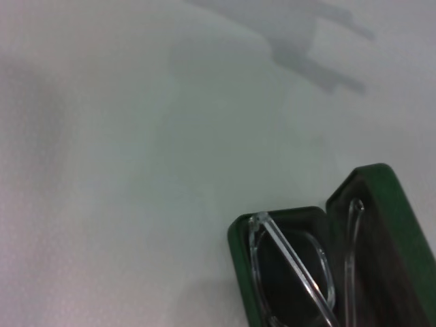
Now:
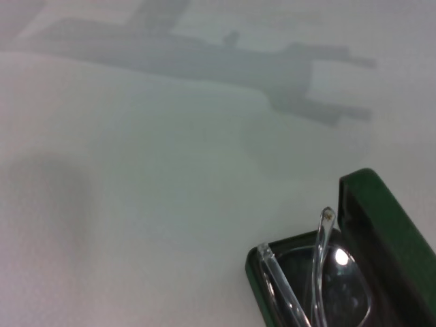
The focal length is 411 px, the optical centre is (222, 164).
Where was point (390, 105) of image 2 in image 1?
[382, 85]
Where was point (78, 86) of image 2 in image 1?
out of view
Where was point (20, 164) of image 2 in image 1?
out of view
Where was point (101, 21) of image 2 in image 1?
out of view
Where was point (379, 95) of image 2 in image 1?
[373, 71]
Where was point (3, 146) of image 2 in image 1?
out of view
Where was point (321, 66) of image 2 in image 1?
[325, 26]
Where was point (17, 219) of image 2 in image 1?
out of view
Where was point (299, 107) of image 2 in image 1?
[299, 65]
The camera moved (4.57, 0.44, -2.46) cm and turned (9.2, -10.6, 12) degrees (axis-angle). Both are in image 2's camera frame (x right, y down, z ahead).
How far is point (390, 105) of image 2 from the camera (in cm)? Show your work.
Match in image 1: (382, 85)
Lens distortion: small
Corrected for the turn = (382, 85) rotated by (-9.2, 10.6, -12) degrees = (456, 106)
Parallax in x = 456 - 390 = 66 px
Pixels from centre = 456 - 222 = 234 px
Depth = (focal length × move right - pixels from centre × move ahead) / parallax = (411 × 4.57 - 234 × (-2.46)) / 66 = (1878.27 - (-575.64)) / 66 = 2453.91 / 66 = 37.2 cm
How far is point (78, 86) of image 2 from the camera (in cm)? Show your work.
Match in image 1: out of view, so can't triangulate
Depth by eye ≈ 34.6 cm
